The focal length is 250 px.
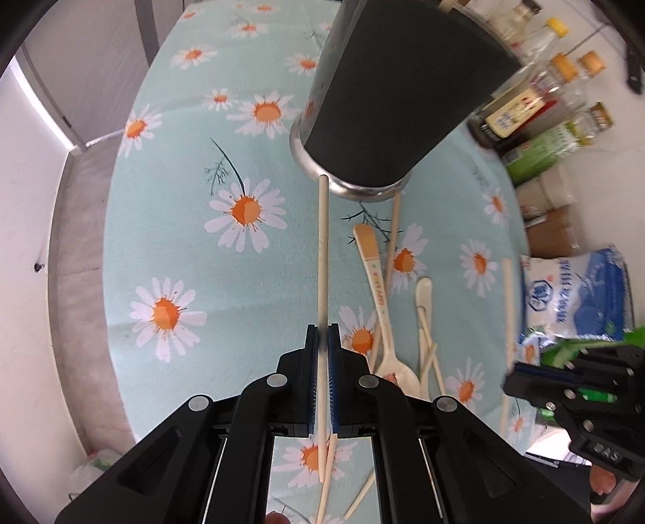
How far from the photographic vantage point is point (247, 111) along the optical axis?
0.20 meters

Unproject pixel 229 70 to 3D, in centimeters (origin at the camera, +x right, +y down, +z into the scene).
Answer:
(-10.5, -21.8, 21.0)

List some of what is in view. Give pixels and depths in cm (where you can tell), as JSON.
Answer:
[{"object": "daisy-print worktop", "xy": [168, 224], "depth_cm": 16.7}, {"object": "pale wooden chopstick", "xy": [322, 250]}]

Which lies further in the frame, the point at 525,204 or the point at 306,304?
the point at 525,204

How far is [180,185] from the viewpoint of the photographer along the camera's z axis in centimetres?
17.5

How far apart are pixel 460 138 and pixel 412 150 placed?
0.19 metres

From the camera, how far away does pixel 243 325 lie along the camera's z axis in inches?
6.61

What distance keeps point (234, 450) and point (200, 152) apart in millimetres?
214

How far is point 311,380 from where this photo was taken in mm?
82

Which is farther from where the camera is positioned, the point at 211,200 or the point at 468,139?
the point at 468,139

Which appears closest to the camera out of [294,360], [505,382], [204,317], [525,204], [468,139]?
[294,360]

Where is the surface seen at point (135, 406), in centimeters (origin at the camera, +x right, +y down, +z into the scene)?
(-14.7, 11.1, 13.1)

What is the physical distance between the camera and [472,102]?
0.10 metres

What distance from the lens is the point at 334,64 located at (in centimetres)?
11.1

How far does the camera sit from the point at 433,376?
7.66 inches

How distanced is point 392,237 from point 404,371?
11.3cm

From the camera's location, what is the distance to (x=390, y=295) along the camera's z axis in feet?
0.65

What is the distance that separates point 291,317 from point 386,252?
94 mm
